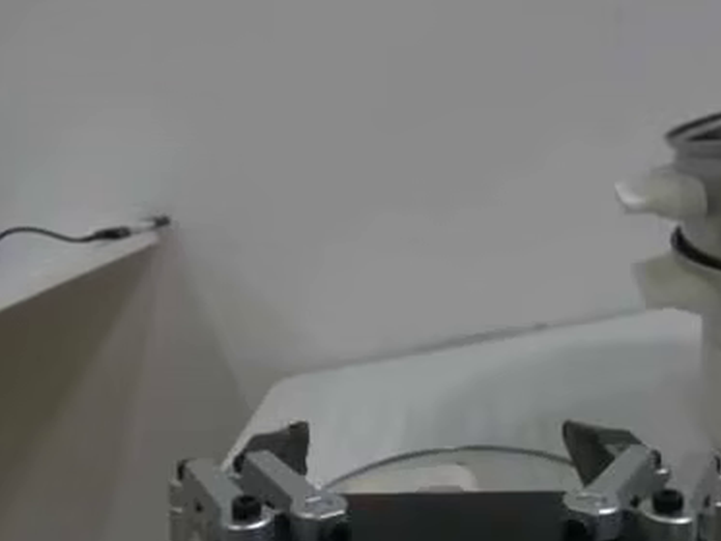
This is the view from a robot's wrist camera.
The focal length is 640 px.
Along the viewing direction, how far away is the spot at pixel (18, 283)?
roughly 560 mm

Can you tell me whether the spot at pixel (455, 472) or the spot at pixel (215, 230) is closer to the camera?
the spot at pixel (455, 472)

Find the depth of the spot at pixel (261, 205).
roughly 757 mm

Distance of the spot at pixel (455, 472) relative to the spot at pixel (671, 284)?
roughly 180 mm

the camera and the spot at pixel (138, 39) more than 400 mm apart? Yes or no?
yes

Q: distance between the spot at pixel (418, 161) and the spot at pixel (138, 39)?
roughly 346 mm

